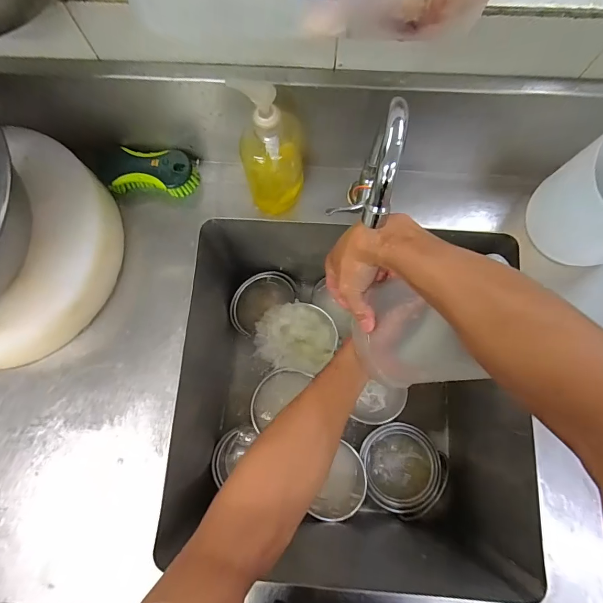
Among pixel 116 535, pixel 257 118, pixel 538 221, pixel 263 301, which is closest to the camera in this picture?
pixel 257 118

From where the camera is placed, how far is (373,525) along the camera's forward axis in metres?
0.671

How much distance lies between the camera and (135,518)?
0.480 m

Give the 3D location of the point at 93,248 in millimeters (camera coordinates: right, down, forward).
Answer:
(-306, -79, 516)

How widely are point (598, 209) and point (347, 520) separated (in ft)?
2.138

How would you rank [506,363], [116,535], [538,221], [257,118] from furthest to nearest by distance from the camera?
[538,221] → [116,535] → [257,118] → [506,363]

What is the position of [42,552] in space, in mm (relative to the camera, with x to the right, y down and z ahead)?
(-349, 339, 473)

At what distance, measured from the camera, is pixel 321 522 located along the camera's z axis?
679mm

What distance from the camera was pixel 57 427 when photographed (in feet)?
1.678

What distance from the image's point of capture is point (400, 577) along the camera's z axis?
2.012 ft

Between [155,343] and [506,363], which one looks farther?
[155,343]

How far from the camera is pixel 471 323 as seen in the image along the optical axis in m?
0.270

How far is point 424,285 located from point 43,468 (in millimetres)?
573

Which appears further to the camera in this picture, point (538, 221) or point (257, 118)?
point (538, 221)

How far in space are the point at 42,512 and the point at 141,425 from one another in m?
0.174

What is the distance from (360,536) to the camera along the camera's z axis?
26.08 inches

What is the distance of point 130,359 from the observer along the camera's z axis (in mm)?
531

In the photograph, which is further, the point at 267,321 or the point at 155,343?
the point at 267,321

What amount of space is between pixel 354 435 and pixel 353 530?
0.577ft

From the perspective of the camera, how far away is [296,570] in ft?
2.078

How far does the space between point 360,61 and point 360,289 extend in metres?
0.285

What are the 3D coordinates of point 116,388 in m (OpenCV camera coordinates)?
(-0.274, 0.128, 0.517)
